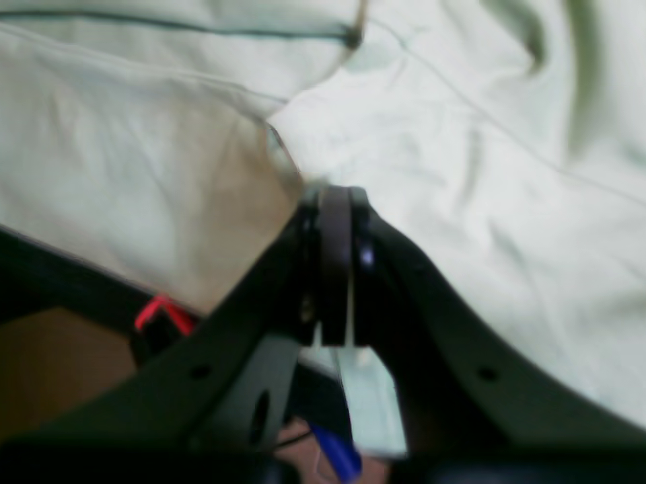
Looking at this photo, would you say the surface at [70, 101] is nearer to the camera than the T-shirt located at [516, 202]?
No.
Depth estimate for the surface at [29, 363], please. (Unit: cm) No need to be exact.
24 centimetres.
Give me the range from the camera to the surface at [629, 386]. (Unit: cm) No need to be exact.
14 centimetres.
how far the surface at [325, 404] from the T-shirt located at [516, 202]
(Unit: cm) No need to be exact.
13 centimetres.
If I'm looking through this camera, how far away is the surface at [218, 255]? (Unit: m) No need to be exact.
0.19 metres.
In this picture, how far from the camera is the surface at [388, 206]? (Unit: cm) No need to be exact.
15 centimetres.
